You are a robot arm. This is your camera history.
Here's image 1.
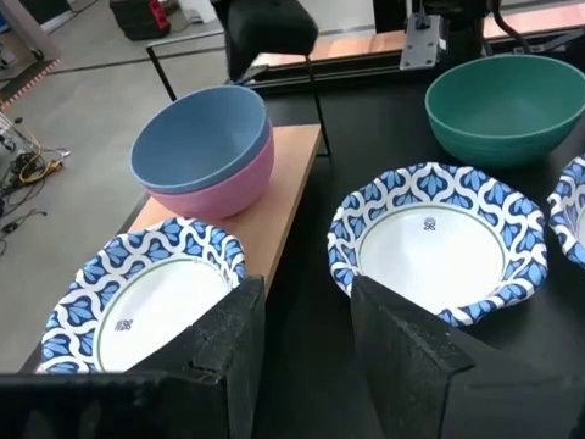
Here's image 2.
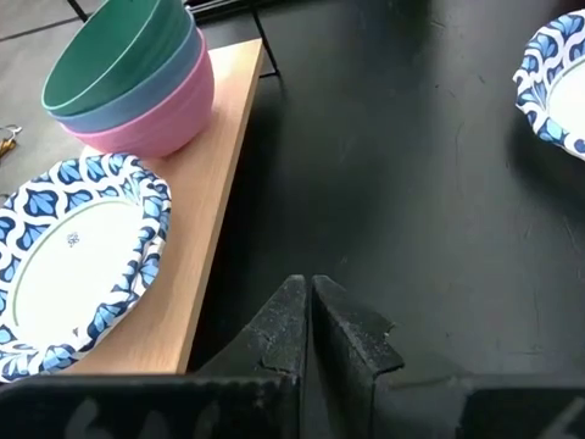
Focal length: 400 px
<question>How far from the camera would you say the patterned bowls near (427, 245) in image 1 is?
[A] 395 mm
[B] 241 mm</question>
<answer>A</answer>
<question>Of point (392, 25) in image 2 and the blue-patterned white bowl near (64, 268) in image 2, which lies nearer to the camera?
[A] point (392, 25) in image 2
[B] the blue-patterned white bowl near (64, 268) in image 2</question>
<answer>B</answer>
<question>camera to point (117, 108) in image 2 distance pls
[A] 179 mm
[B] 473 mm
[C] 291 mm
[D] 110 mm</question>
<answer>C</answer>
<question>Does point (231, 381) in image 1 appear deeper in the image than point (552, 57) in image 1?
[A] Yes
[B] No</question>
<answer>B</answer>
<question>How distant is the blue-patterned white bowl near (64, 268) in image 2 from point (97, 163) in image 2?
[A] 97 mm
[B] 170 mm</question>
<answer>A</answer>
